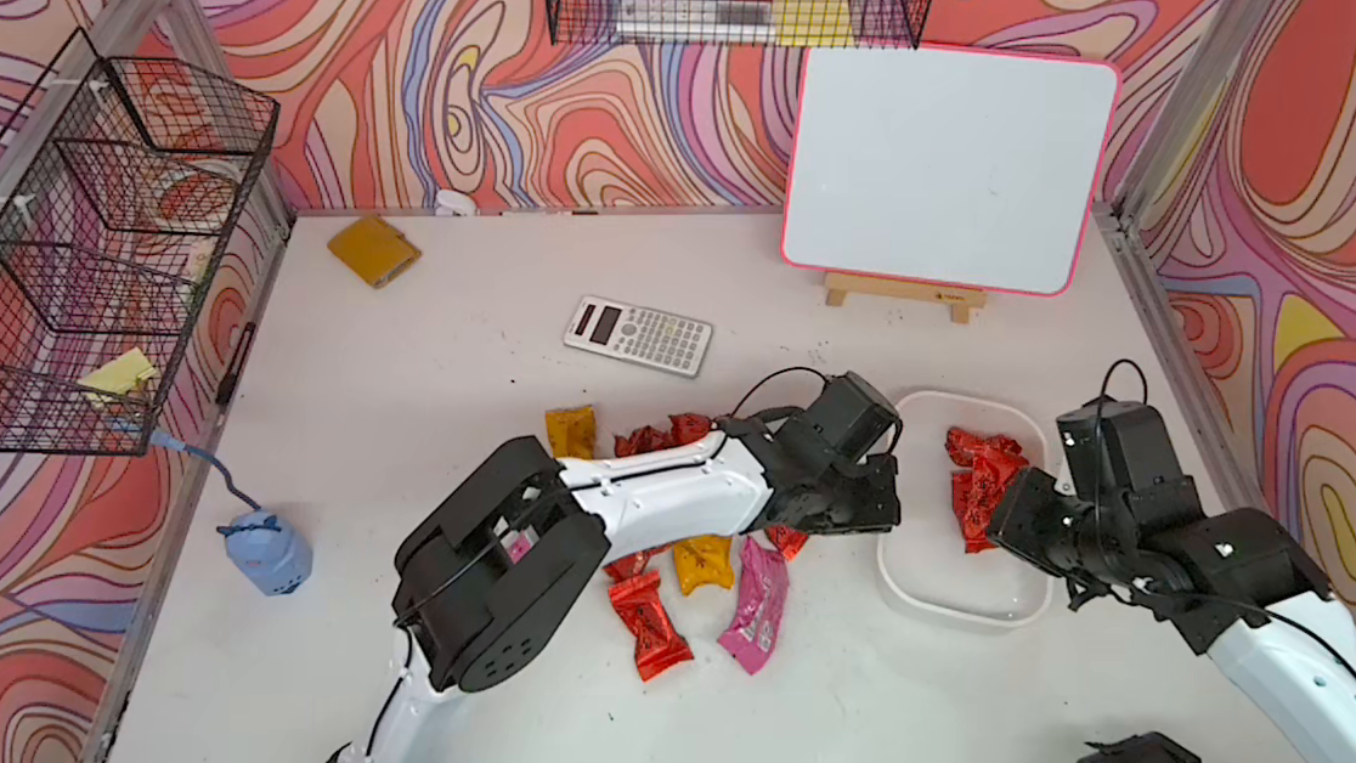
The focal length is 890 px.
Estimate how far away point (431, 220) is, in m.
1.222
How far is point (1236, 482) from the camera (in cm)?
100.5
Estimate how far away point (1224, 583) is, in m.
0.512
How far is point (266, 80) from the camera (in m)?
1.095
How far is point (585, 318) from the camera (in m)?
1.093
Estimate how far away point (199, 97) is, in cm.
85.5
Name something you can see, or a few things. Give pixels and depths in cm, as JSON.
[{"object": "white calculator", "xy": [623, 333], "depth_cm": 108.2}, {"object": "wooden easel stand", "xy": [962, 304], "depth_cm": 106.8}, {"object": "yellow sponge pad", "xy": [371, 247], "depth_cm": 118.1}, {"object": "blue cloth pouch", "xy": [277, 561], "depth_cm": 85.7}, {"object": "pink framed whiteboard", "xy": [960, 167], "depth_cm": 104.2}, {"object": "yellow sticky note", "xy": [131, 369], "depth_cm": 72.9}]
